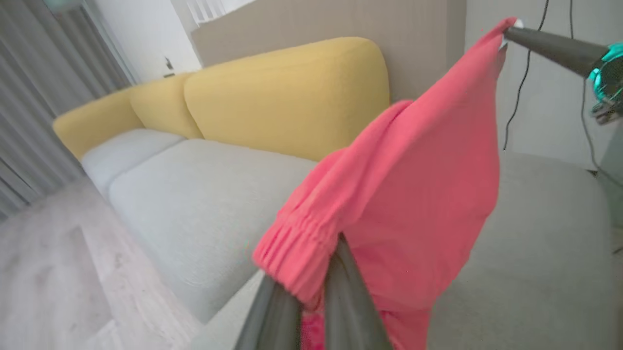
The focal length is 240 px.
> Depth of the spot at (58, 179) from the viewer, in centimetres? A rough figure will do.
approx. 248 centimetres
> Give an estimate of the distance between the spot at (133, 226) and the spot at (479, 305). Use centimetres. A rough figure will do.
approx. 105 centimetres
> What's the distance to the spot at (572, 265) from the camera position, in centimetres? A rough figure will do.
approx. 35 centimetres
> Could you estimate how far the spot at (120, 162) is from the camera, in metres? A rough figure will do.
approx. 1.42 metres
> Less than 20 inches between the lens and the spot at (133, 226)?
no
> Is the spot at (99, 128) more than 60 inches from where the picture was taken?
yes
